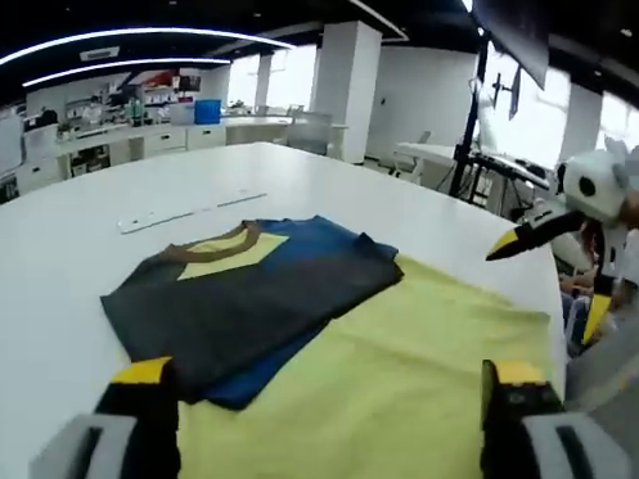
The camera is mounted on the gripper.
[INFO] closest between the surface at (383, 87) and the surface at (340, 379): surface at (340, 379)
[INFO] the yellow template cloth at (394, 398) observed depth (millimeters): 174
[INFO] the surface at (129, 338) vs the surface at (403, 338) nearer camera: surface at (129, 338)
